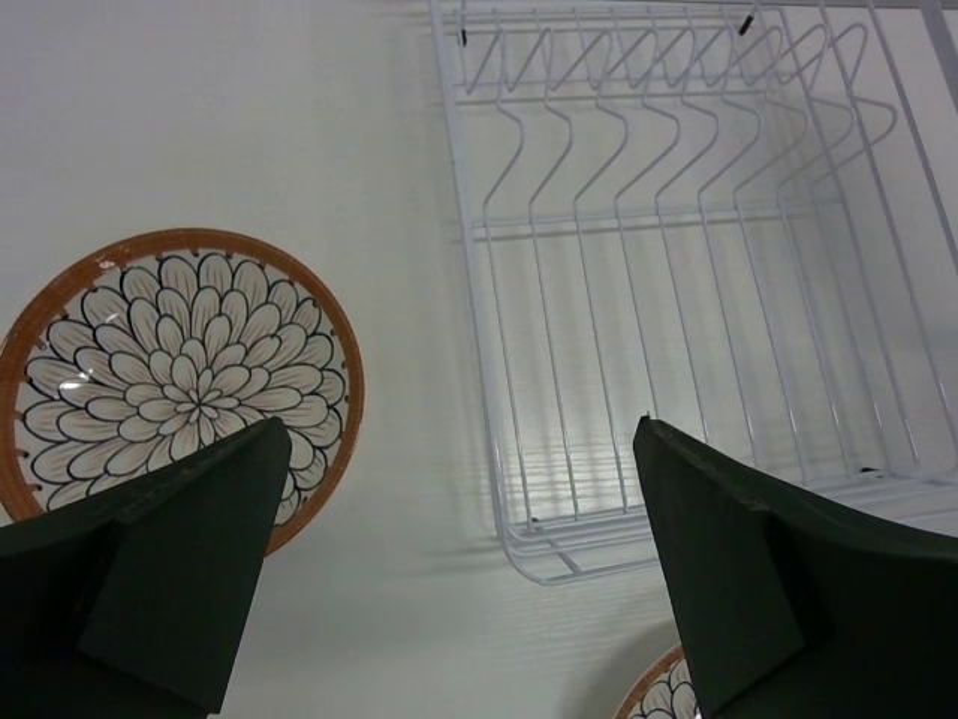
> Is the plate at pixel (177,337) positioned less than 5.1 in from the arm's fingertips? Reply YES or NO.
NO
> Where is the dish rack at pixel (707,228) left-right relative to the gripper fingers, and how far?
6.8 in to the right
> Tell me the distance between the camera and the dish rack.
about 16.9 in
